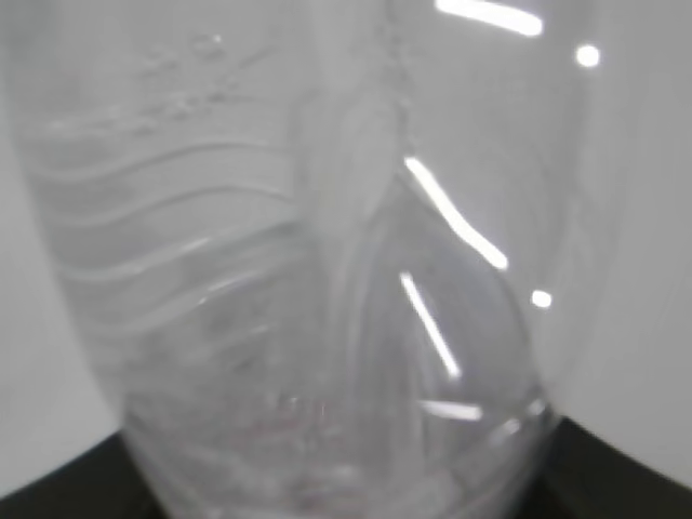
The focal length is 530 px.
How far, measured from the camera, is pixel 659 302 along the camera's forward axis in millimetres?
306

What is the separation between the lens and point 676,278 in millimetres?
306

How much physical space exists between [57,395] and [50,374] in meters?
0.015

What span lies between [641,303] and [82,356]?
34.3 cm

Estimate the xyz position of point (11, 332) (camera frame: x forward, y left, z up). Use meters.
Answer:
(0.290, 0.183, -0.050)

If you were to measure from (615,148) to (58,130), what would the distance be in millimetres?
320

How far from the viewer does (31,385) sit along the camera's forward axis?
0.991ft

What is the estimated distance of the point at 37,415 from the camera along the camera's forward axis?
305mm

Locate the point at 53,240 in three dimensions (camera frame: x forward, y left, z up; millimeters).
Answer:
(295, 163, 0)

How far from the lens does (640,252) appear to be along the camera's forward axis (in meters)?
0.316

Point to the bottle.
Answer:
(325, 271)

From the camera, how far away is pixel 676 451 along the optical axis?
284 millimetres

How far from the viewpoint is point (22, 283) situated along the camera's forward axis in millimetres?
297

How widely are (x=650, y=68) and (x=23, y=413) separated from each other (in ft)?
1.412

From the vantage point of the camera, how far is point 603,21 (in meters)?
0.363
